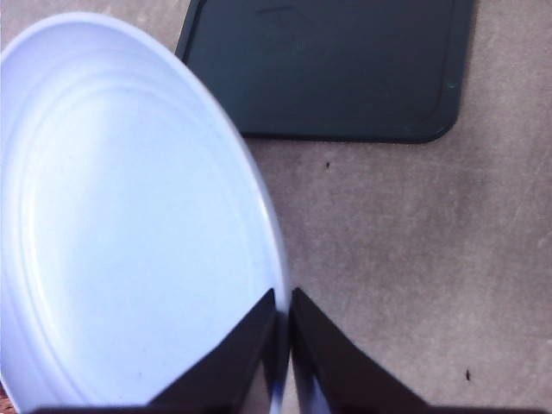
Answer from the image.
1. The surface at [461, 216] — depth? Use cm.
25.1 centimetres
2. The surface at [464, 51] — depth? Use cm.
27.0 centimetres
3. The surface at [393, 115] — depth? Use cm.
28.2 centimetres
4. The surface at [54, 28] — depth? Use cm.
14.8 centimetres
